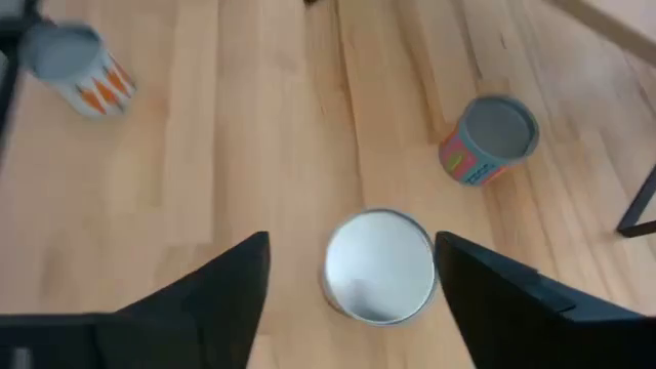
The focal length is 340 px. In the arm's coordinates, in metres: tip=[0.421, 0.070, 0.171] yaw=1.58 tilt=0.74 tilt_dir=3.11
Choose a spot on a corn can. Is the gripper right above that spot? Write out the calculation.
Corn can: pixel (379, 265)
Where the gripper would land: (337, 276)
Gap right in the picture ≈ 0.024 m
Gap up in the picture ≈ 0.006 m
Picture right, in the arm's axes = (cos(yaw), sin(yaw)) = (cos(1.58), sin(1.58)) = (-0.009, 1.000)
Picture up, in the arm's axes = (-sin(yaw), cos(yaw)) = (-1.000, -0.009)
Move = gap right · picture right + gap up · picture up = 0.024 · (-0.009, 1.000) + 0.006 · (-1.000, -0.009) = (-0.006, 0.024) m
Goal = tip + move = (0.421, 0.070) + (-0.006, 0.024) = (0.415, 0.094) m
Distance to move = √((-0.006)² + 0.024²) = 0.025 m
Lined up (within 0.02 m)? 0.025 ≥ 0.02, so no
